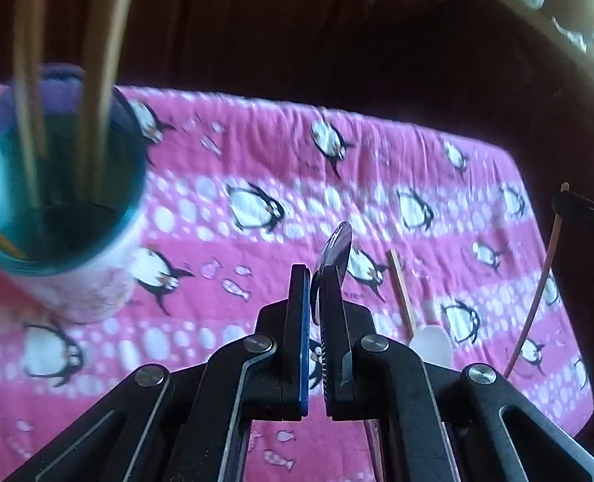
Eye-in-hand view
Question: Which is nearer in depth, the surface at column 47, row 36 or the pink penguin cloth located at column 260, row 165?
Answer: The pink penguin cloth located at column 260, row 165

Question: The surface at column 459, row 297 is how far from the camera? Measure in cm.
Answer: 34.9 centimeters

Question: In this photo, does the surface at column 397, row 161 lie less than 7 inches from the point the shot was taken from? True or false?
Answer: False

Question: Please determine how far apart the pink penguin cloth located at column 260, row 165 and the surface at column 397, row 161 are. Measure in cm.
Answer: 16.4 centimeters

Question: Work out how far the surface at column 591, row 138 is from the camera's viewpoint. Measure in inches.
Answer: 23.3 inches

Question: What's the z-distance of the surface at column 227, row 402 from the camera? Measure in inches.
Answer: 2.5 inches

